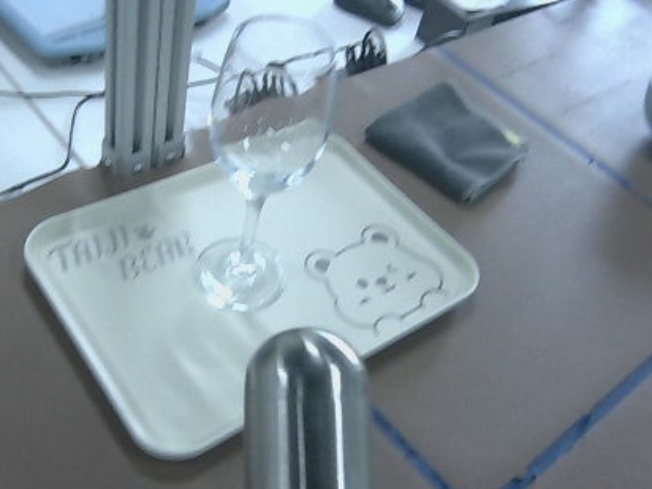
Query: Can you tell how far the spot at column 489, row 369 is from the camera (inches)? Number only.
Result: 21.7
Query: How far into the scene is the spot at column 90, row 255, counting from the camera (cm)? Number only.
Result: 54.1
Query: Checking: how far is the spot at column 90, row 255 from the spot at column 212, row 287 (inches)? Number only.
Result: 3.8
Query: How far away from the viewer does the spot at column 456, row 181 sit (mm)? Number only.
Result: 685
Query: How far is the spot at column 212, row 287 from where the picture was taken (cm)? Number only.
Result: 54.3
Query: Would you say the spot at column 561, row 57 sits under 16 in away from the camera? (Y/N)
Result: N
